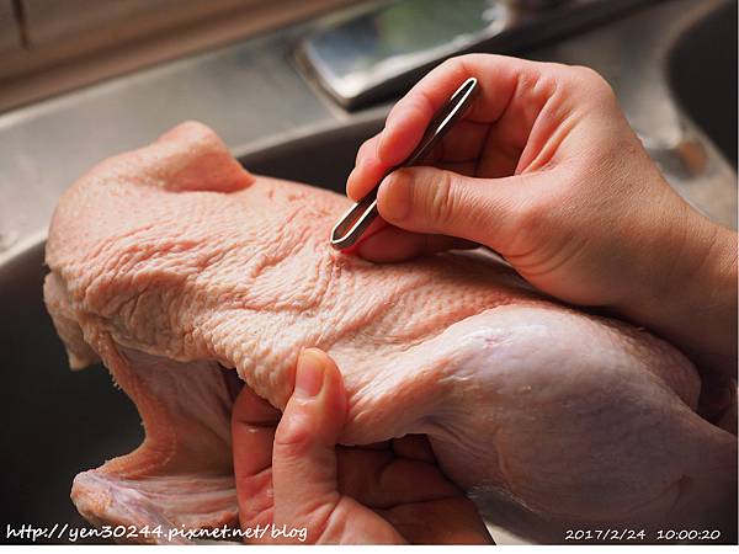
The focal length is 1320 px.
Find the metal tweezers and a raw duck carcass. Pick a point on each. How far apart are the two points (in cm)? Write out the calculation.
Metal tweezers: pixel (426, 144), depth ≈ 56.5 cm
Raw duck carcass: pixel (389, 335), depth ≈ 54.5 cm
Offset in the image plane ≈ 8.2 cm
Depth offset = 56.5 - 54.5 = 2.0 cm
Total distance = sqrt(offset in the image plane^2 + depth offset^2) = sqrt(8.2^2 + 2.0^2) = 8.4 cm
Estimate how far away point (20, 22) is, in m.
0.76
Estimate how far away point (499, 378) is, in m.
0.52
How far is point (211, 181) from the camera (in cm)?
61.9
